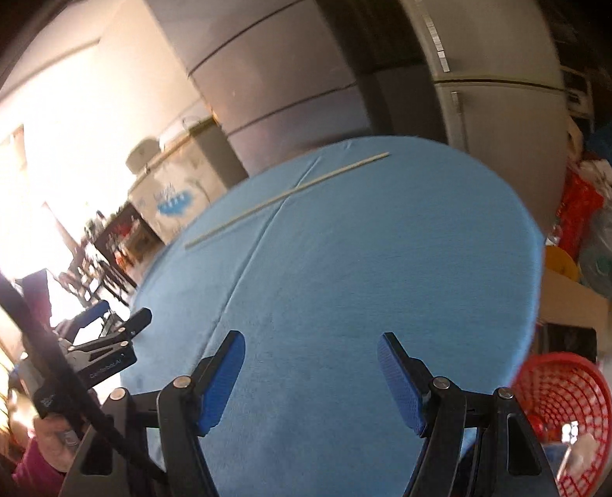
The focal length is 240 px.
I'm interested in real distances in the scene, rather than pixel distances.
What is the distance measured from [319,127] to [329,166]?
0.929ft

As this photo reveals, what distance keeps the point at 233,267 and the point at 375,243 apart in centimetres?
24.8

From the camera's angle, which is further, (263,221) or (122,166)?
(122,166)

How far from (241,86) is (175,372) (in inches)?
34.99

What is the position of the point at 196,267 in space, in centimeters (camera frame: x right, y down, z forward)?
(-23.7, 3.9, 48.1)

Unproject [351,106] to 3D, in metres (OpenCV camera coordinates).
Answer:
(0.142, -0.462, 0.665)

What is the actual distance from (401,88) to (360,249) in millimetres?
1248

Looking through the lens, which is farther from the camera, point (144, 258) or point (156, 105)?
point (144, 258)

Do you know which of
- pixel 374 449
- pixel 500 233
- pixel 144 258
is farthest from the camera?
pixel 144 258

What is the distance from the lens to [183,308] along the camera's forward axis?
0.39m

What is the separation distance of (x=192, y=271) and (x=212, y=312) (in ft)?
0.57

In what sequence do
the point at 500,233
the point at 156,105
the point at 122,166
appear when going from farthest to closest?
the point at 122,166, the point at 156,105, the point at 500,233

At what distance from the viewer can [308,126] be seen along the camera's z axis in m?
0.77

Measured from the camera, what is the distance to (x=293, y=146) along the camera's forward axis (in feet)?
2.79

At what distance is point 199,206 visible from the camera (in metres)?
1.37

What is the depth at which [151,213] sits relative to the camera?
5.281 feet

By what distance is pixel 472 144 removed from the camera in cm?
58.6

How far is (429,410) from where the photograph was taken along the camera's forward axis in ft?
0.20

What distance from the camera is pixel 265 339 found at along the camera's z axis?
0.874 ft

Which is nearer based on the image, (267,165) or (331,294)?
(331,294)

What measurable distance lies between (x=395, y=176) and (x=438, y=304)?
288 mm

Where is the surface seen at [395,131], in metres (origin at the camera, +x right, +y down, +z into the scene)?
(0.525, -0.705, 1.230)

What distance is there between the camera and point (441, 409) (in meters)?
0.05
